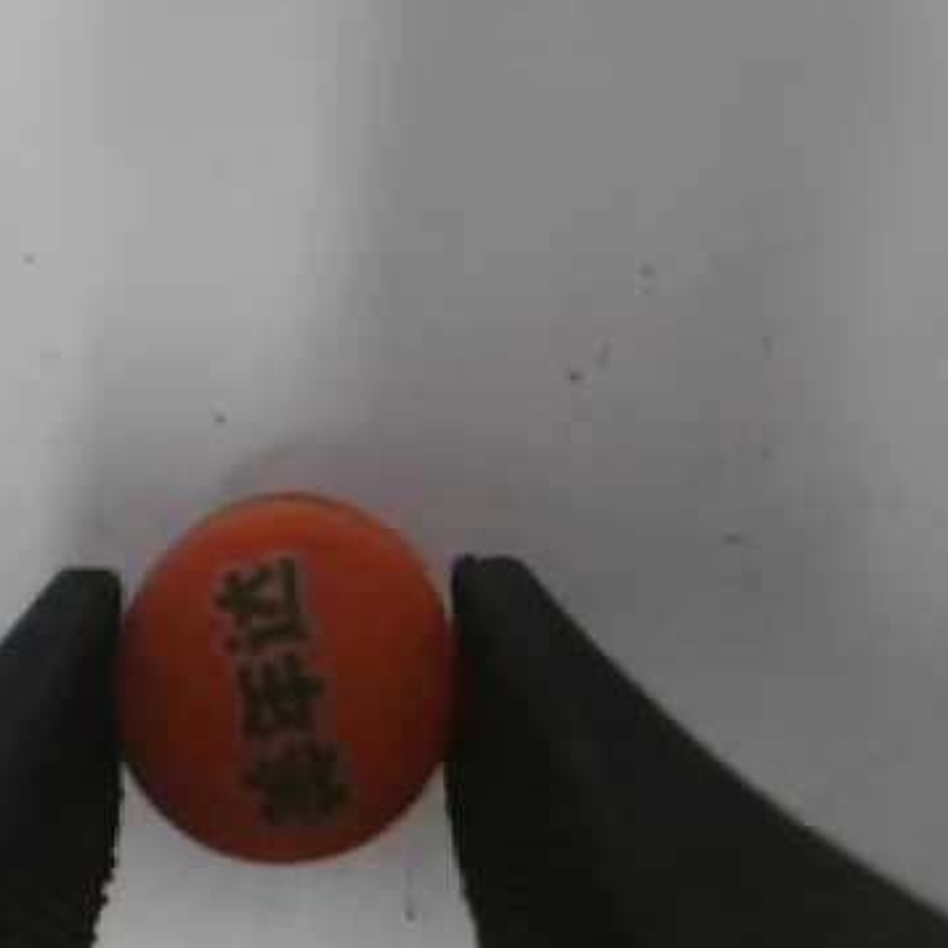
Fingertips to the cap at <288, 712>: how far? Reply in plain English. Straight-line range from the fingertips to the cap at <288, 712>: 2.0 cm.
